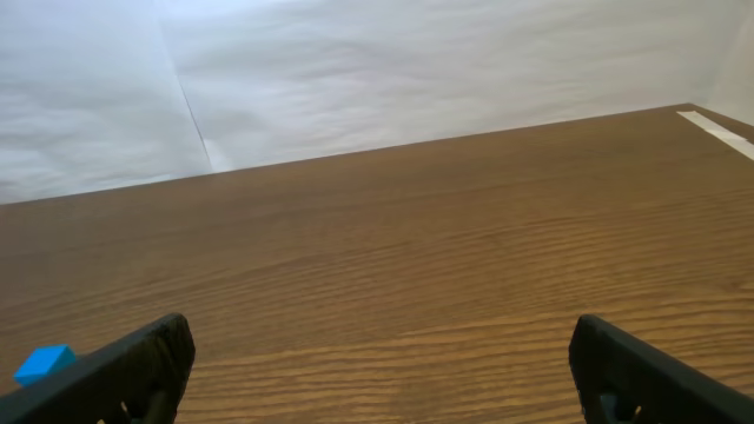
What translation, sideways and vertical only, points the jaws at the small blue cube?
=> Left: 10.3in, down: 6.7in.
Along the line the hand is pointing, how far ahead of the fingertips does the small blue cube lie?
=> 5.4in.
